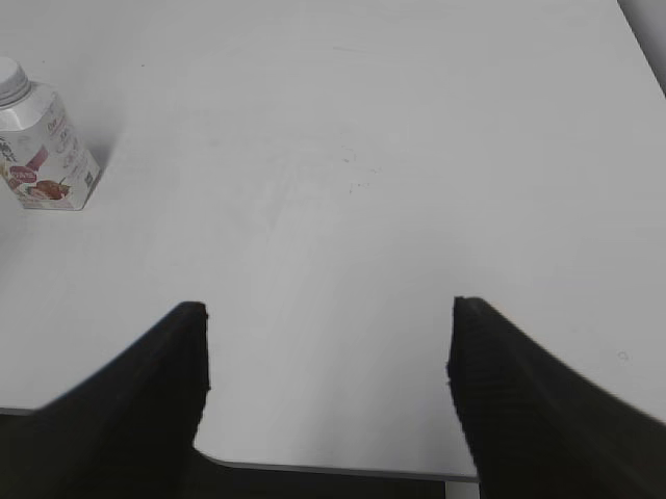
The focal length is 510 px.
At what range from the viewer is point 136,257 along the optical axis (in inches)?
16.22

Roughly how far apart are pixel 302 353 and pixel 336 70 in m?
0.323

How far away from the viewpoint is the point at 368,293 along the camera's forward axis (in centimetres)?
38.8

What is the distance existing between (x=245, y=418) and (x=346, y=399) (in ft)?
0.220

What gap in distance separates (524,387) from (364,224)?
346mm

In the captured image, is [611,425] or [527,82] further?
[527,82]

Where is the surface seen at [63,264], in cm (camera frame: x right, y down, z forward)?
(-21.6, 2.7, 41.0)

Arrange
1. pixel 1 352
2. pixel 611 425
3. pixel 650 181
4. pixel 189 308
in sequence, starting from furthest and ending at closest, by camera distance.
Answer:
pixel 650 181, pixel 1 352, pixel 189 308, pixel 611 425

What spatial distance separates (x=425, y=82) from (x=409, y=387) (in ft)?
1.063

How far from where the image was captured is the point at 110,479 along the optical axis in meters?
0.071

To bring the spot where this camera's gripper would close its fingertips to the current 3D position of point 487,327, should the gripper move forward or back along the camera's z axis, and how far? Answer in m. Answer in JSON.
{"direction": "back", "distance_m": 0.020}

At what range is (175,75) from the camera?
550mm

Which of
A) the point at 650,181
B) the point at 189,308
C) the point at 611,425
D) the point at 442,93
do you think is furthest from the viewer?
the point at 442,93

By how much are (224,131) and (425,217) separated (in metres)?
0.214

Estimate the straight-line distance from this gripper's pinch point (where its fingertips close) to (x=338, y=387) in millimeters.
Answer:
239

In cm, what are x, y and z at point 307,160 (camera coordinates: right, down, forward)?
(-2.6, -6.5, 47.2)

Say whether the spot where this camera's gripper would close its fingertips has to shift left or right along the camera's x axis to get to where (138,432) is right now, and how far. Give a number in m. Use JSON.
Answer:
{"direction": "left", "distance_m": 0.030}

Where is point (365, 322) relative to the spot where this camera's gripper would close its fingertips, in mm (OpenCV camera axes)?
(24, 42, 253)

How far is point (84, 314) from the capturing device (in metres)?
0.382

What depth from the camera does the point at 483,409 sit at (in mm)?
101

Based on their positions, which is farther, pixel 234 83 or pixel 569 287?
pixel 234 83

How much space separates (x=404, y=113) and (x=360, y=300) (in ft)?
0.703

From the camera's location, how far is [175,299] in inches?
15.27

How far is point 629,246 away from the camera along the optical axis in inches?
16.08

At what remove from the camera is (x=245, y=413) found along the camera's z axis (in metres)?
0.337

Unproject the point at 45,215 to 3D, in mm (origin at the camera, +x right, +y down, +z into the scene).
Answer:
(-248, -13, 440)

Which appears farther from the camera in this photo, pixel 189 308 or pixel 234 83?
pixel 234 83
